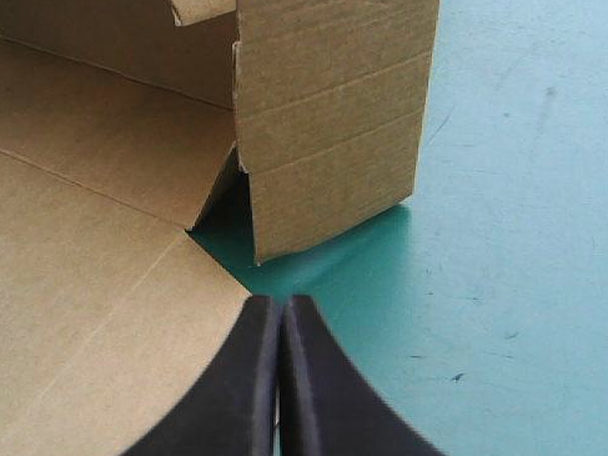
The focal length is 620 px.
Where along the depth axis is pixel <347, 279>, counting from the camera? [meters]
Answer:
0.312
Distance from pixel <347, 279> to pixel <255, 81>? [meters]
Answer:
0.120
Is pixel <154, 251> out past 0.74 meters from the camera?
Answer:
No.
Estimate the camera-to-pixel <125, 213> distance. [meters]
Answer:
0.348
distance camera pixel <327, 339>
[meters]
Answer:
0.102
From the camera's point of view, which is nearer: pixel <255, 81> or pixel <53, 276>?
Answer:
pixel <255, 81>
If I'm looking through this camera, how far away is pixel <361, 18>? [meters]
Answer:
0.241
